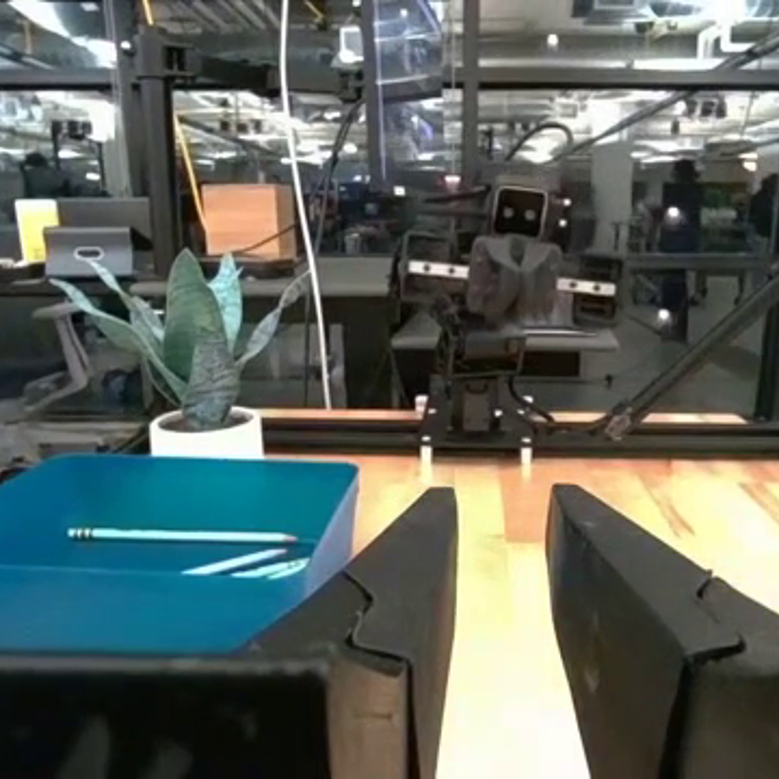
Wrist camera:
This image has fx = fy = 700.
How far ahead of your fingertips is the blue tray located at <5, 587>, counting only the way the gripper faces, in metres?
0.236 metres
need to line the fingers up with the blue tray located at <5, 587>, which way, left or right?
Left
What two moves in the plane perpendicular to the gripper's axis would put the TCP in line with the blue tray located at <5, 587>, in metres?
0.259 metres left, 0.181 metres down
